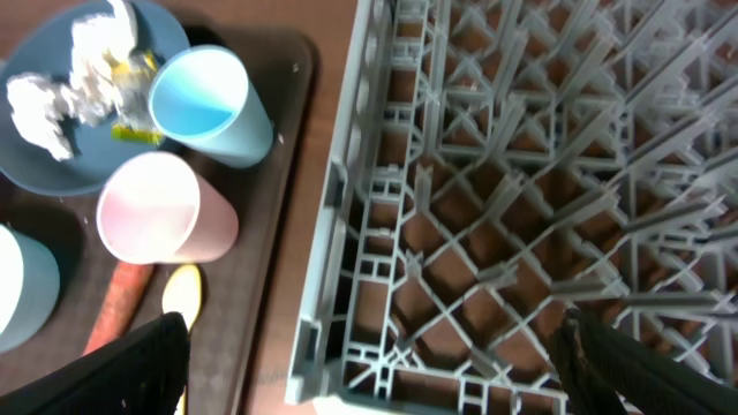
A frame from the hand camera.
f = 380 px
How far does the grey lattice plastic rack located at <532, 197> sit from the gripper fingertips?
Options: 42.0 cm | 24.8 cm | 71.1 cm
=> 24.8 cm
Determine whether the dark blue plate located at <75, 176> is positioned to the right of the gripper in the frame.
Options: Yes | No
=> No
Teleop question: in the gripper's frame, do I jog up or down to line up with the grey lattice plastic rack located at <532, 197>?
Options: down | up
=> down
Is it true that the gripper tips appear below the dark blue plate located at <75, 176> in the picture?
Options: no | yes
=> yes
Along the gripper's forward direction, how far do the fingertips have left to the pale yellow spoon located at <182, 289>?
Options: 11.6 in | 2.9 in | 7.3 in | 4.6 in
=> 7.3 in
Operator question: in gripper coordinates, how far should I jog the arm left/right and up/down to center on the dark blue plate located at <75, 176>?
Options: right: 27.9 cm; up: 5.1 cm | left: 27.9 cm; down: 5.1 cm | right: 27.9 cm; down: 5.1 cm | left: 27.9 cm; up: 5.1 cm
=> left: 27.9 cm; down: 5.1 cm
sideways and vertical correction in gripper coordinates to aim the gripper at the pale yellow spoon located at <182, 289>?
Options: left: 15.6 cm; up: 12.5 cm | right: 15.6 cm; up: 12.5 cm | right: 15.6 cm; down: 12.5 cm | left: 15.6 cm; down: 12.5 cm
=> left: 15.6 cm; down: 12.5 cm
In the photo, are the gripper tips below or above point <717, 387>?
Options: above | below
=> above
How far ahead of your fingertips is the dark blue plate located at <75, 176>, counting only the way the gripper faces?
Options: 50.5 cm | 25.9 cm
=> 25.9 cm
